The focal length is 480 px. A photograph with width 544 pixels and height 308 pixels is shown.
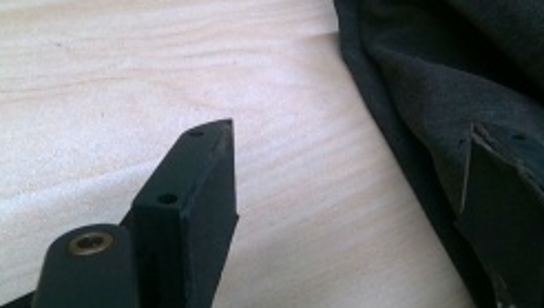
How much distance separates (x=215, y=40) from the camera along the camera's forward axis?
0.158 m

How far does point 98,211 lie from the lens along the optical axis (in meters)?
0.125

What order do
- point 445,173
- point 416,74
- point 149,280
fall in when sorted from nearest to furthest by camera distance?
point 149,280
point 445,173
point 416,74

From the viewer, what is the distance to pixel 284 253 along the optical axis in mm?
129

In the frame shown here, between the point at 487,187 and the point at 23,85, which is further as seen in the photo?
the point at 23,85

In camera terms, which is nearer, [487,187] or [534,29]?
[487,187]

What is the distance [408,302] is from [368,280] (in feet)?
0.041

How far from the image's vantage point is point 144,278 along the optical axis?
7.6 centimetres

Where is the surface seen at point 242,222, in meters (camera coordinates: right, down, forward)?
(-0.008, 0.018, 0.131)

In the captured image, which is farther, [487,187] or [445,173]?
[445,173]

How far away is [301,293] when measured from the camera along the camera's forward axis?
0.125m

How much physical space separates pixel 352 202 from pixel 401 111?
35 mm

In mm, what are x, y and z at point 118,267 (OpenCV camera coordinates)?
(-20, 15, 67)

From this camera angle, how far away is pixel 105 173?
13.0 centimetres

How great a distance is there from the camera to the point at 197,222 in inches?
3.11

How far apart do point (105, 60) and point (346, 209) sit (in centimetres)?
8.4

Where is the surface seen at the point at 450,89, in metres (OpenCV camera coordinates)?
(0.053, -0.019, 0.138)

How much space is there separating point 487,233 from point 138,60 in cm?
11.0

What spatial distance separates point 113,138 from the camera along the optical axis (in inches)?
5.34

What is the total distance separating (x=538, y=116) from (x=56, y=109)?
0.134m

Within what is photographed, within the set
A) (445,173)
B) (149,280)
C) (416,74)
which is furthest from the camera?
(416,74)

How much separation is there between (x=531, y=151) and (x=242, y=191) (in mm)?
77

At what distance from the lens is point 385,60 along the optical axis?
6.09 inches
